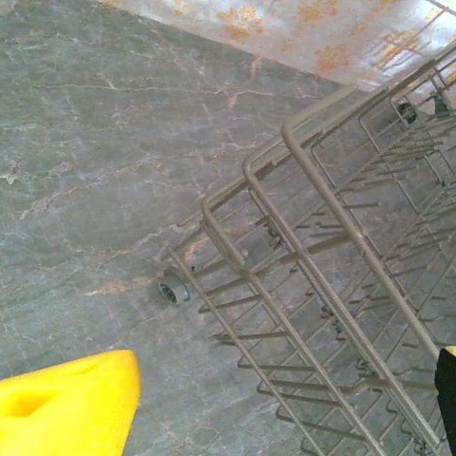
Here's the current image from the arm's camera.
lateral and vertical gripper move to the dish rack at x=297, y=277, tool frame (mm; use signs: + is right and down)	+13, +167
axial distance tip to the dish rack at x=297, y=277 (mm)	295
